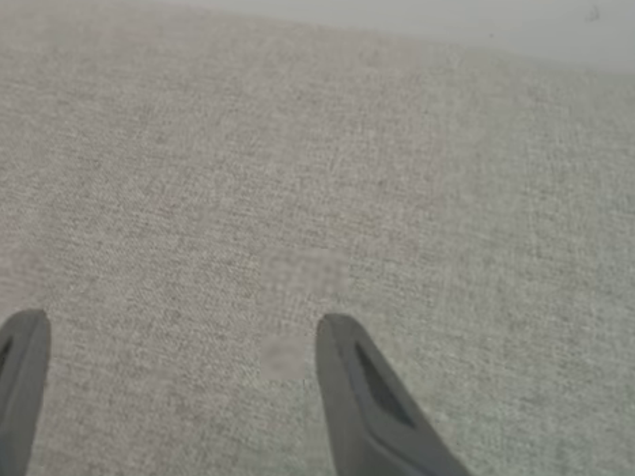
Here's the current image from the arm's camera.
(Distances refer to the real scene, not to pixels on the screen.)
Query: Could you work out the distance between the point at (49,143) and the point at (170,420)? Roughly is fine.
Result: 11 cm
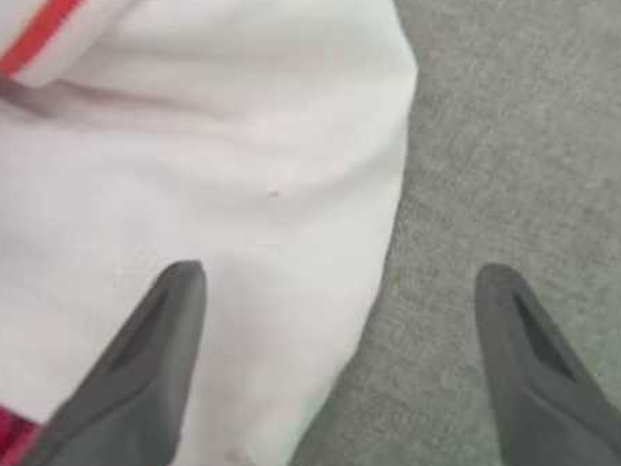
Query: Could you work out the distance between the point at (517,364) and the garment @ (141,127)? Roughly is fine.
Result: 7 cm
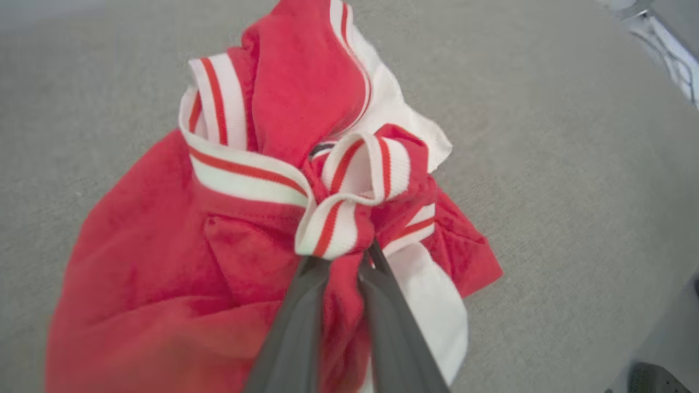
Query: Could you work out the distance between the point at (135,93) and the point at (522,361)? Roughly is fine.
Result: 32 cm
